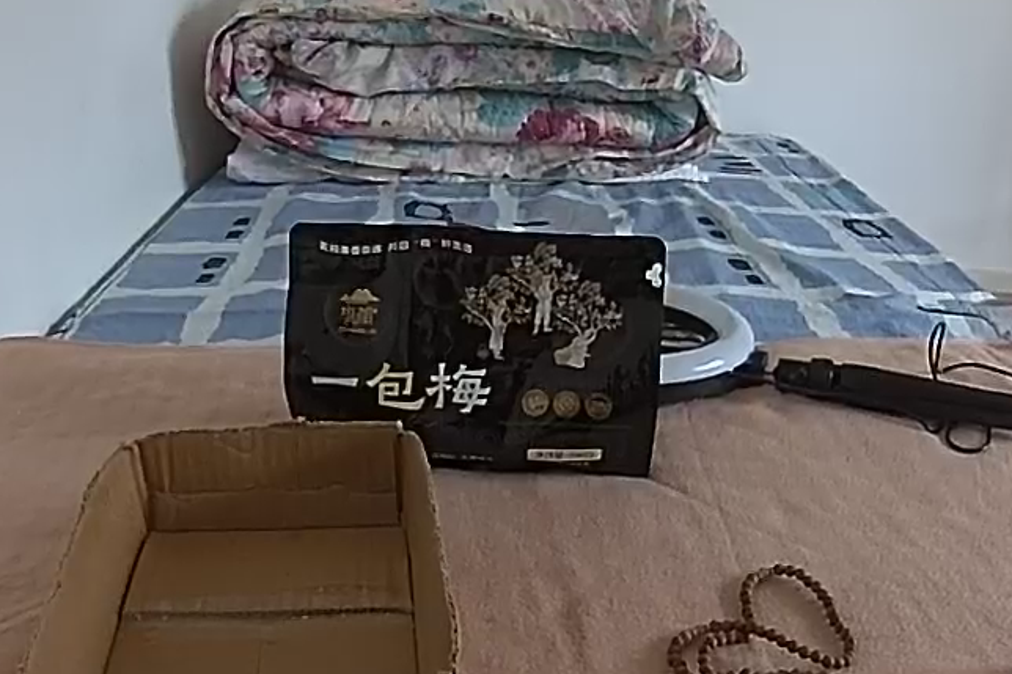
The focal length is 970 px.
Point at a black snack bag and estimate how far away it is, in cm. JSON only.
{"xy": [516, 349], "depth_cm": 59.6}
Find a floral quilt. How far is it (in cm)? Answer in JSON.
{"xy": [506, 65], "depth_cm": 126.2}
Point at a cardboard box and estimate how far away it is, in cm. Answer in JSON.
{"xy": [253, 604], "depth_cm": 48.1}
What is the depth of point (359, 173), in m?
1.300
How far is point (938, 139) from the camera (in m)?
1.792
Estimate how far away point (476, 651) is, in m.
0.465
